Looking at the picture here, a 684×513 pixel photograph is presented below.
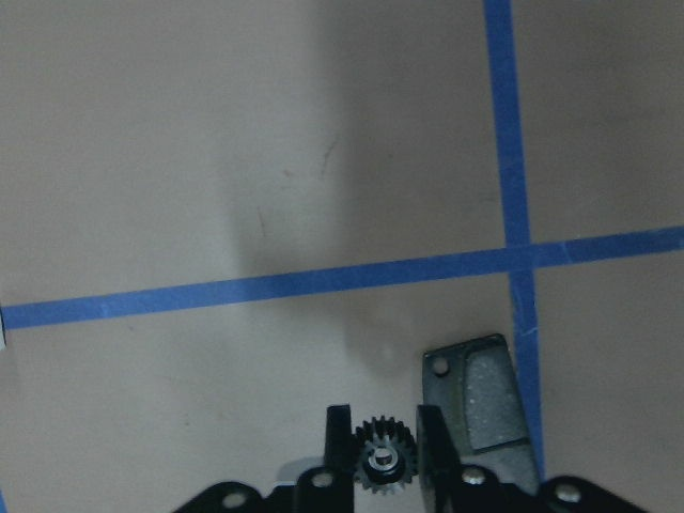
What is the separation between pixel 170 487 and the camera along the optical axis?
0.714 feet

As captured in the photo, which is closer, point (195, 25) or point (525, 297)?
point (195, 25)

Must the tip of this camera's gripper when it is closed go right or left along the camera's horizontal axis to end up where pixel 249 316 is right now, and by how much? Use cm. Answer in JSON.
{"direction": "left", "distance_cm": 5.1}

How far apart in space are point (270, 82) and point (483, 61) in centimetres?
7.9

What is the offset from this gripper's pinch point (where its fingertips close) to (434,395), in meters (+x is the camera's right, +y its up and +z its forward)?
(0.024, 0.001, 0.042)

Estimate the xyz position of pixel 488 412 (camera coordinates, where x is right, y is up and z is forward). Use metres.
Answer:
(0.058, -0.063, 0.201)

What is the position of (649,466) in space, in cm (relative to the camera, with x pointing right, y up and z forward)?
(13.4, -9.4, 21.8)

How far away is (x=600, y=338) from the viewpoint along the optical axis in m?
0.205

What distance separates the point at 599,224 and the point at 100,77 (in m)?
0.198

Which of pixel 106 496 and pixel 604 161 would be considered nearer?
pixel 604 161

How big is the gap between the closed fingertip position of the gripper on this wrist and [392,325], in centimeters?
5.2

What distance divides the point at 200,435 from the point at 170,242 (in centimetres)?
8.5

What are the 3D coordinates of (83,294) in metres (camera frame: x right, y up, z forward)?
(-0.106, -0.016, 0.199)

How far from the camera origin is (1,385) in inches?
8.14

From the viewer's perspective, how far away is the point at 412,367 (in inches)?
8.14

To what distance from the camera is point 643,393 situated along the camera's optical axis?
0.211 meters

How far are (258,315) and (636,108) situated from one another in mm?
167

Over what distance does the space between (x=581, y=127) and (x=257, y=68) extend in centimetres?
12.4

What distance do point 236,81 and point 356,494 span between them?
7.06 inches

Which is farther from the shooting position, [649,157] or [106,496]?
[106,496]

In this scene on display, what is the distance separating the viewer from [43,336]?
0.202 meters

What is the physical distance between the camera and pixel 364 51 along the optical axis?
181 millimetres

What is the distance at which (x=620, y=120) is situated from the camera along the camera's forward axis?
187mm

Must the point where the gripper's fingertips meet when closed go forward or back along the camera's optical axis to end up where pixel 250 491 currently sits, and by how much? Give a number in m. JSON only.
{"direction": "back", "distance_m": 0.052}

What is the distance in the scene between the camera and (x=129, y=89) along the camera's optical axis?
18.3 cm
